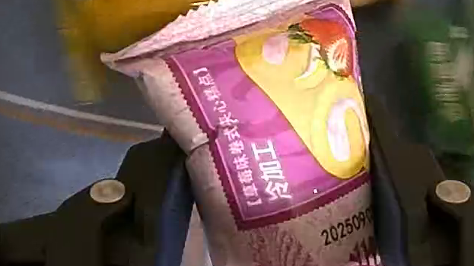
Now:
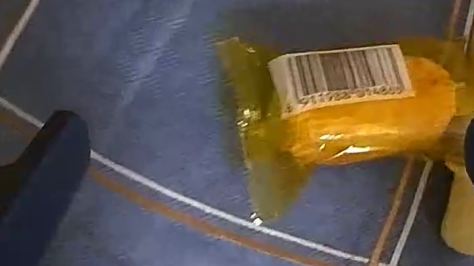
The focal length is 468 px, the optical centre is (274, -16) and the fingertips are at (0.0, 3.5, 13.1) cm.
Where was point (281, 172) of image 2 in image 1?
[95, 60]
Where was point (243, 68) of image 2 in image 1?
out of view
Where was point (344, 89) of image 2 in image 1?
out of view
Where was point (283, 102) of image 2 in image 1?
out of view
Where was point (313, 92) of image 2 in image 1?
out of view
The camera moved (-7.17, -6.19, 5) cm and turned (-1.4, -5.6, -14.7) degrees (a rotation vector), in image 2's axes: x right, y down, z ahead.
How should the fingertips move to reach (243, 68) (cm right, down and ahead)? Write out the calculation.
Match in image 1: out of view, so can't triangulate
Depth by eye ≈ 18.5 cm
Right of the camera = (x - centre x) × depth / focal length = (243 - 274) × 18.5 / 468 = -1.2 cm
Down from the camera = (y - centre y) × depth / focal length = (68 - (-16)) × 18.5 / 468 = 3.3 cm
From the fingertips = (right, down, depth) - fingertips = (-1.2, 3.3, 18.5) - (0.0, 3.5, 13.1) = (-1.2, -0.2, 5.4) cm
Between the fingers? no
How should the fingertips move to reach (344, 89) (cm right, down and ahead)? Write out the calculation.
Match in image 1: out of view, so can't triangulate
Depth by eye ≈ 16.8 cm
Right of the camera ≈ 2.6 cm
Down from the camera ≈ 3.9 cm
From the fingertips = (right, down, depth) - fingertips = (2.6, 3.9, 16.8) - (0.0, 3.5, 13.1) = (2.6, 0.4, 3.7) cm
Between the fingers? no
